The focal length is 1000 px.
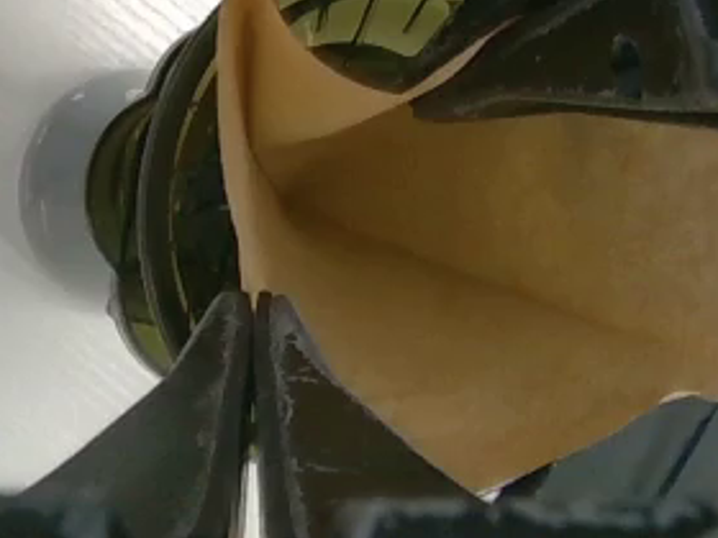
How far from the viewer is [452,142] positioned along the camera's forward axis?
19.4cm

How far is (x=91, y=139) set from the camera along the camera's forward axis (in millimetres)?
353

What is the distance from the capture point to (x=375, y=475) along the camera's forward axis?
7.8 cm

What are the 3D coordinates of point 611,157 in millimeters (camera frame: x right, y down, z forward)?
(47, -21, 190)

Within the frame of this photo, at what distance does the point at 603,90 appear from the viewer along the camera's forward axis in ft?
0.469

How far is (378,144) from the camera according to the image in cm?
19.4

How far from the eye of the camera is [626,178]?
0.190 meters

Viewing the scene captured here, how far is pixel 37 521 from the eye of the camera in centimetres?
3.4

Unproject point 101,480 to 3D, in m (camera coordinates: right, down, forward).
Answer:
(-0.019, 0.015, 0.074)

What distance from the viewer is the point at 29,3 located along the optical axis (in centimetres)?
34.0

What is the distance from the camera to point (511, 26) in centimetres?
15.9

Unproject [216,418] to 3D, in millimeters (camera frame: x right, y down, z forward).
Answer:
(-13, 13, 90)

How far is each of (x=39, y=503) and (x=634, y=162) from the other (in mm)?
169
